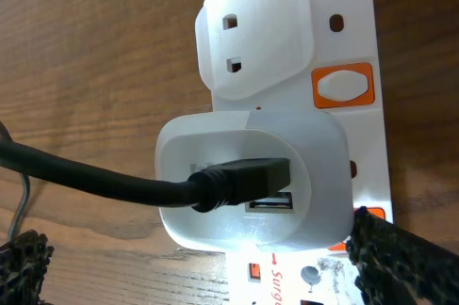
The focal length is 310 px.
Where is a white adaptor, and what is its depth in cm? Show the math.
Position in the image: (286, 23)
Edge pixels: (175, 119), (381, 101)
Span in the image = √((381 - 175)² + (119 - 101)²) = 207 px
Real span ≈ 7.6 cm
Distance = focal length × real span / span in the image = 310 × 7.6 / 207 = 11.4 cm
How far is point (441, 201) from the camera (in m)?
0.120
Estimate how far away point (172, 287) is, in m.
0.180
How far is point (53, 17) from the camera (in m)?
0.218
